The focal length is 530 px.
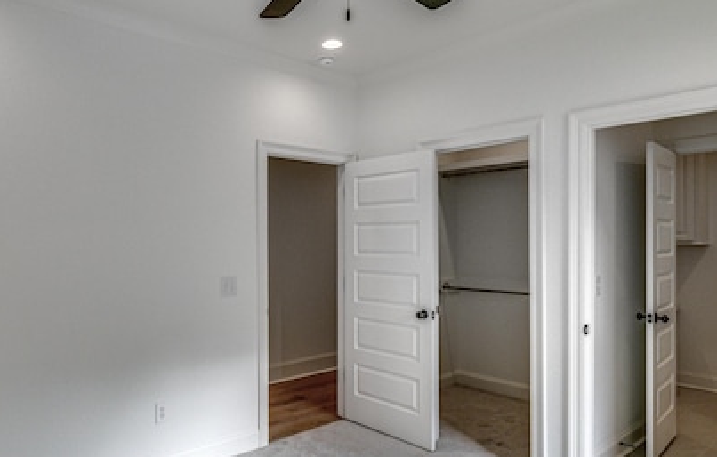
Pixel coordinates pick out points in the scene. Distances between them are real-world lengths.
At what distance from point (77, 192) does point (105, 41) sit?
2.80 feet

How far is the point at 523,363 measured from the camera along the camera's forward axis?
4953 mm

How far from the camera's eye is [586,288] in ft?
10.3

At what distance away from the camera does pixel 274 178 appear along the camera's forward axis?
217 inches

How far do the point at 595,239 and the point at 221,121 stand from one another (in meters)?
2.36

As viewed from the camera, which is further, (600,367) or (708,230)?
(708,230)

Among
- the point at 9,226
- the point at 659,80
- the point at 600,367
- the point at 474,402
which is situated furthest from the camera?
the point at 474,402

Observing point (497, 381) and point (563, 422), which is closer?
point (563, 422)

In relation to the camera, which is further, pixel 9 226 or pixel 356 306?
pixel 356 306

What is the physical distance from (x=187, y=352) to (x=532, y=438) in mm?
2128

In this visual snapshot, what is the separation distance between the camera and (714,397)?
5.13 m

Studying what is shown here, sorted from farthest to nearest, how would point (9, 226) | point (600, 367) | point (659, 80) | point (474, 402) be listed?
point (474, 402) → point (600, 367) → point (659, 80) → point (9, 226)

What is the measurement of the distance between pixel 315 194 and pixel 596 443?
3565 mm

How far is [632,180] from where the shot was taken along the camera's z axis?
12.7ft

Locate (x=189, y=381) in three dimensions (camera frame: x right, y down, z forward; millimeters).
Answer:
(-1046, 945, 3065)

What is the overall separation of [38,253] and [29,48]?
40.6 inches

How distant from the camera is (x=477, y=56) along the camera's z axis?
11.7ft

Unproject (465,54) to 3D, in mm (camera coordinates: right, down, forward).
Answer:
(646, -1096, 3607)

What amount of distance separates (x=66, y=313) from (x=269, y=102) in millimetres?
1910

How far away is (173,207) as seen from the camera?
3041 millimetres

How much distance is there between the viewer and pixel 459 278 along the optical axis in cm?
543

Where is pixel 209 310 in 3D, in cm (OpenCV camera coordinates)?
(-95, 52, 319)

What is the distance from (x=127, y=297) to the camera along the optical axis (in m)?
2.80
